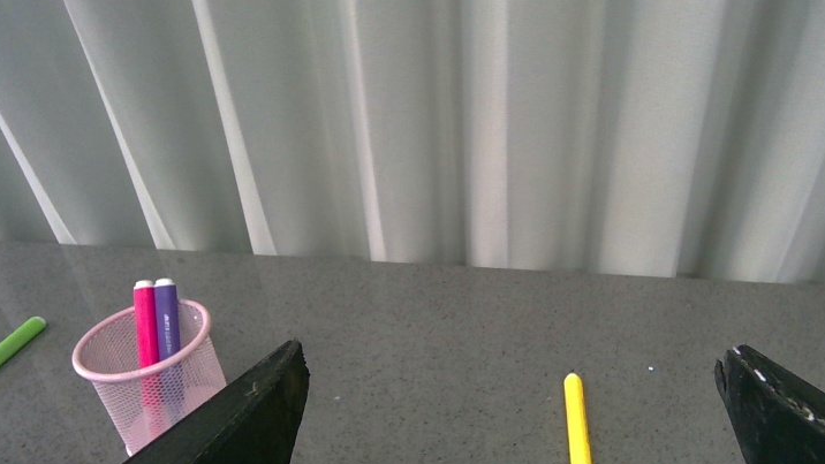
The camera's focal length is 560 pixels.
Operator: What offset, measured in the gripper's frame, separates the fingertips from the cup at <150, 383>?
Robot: Left by 21.5 cm, down by 18.7 cm, forward by 17.8 cm.
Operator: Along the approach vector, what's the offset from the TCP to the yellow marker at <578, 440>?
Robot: 19.8 cm.
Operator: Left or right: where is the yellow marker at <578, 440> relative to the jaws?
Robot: Right.
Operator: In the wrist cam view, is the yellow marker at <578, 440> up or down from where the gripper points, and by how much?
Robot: Down by 25.9 cm.
